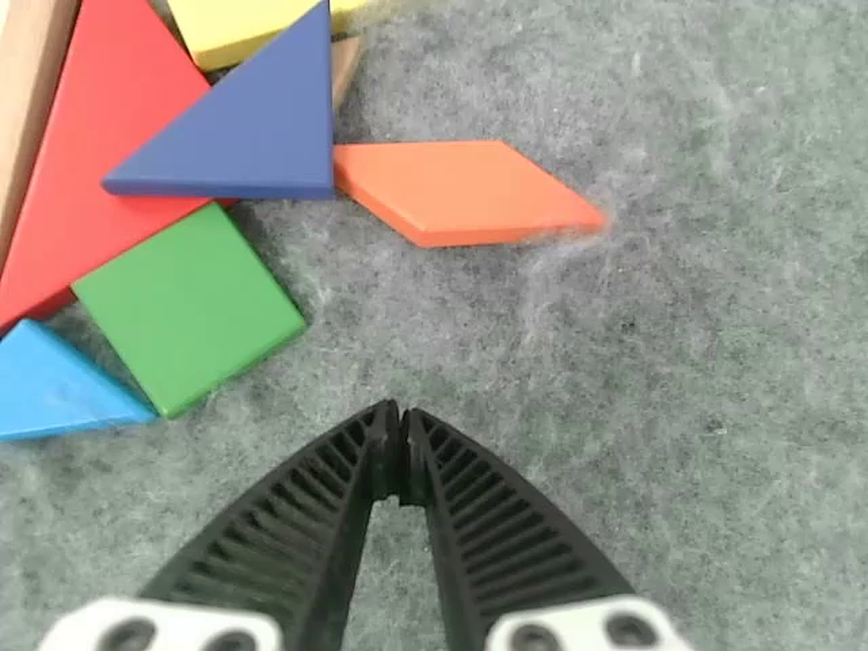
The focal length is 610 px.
Judging by the image, how wide do you think the green square is? Something like 1.4 in.
What is the true 3D distance from the green square at (187, 305) to the purple triangle at (244, 125)? Estimated: 1.6 in.
What's the depth to the green square? 5.2 in or so.
